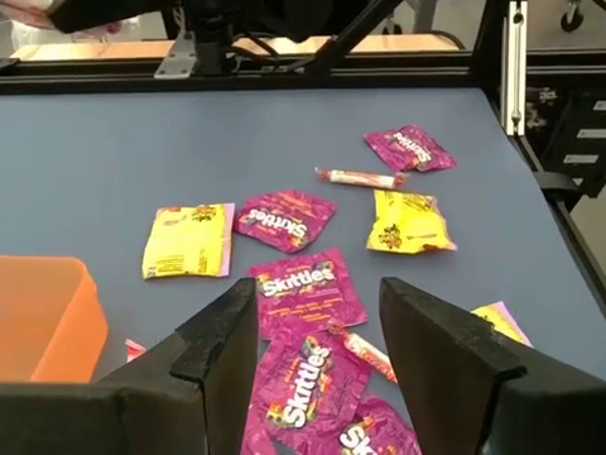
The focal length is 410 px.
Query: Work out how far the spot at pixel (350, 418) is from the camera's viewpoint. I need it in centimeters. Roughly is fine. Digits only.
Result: 26
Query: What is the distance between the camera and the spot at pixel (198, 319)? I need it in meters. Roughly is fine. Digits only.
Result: 0.08
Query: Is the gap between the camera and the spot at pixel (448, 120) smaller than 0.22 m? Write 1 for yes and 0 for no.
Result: 0
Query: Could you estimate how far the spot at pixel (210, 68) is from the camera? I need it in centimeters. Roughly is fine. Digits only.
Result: 56
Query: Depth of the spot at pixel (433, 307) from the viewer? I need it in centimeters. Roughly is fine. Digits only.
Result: 9
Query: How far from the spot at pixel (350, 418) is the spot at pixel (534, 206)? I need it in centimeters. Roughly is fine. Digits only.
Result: 27
